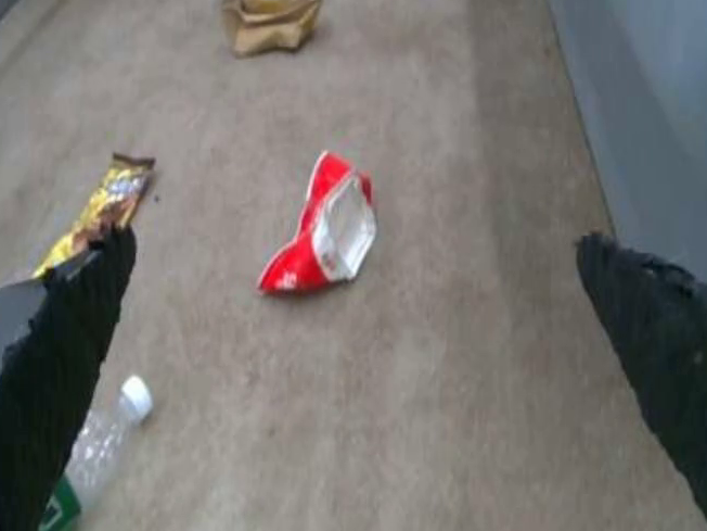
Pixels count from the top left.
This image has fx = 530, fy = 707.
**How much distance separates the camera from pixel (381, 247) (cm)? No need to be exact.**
62 cm.

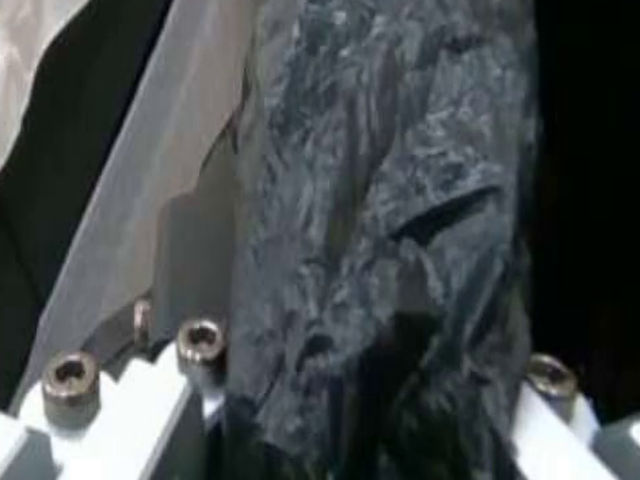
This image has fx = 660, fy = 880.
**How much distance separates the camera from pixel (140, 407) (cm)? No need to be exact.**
8 cm.

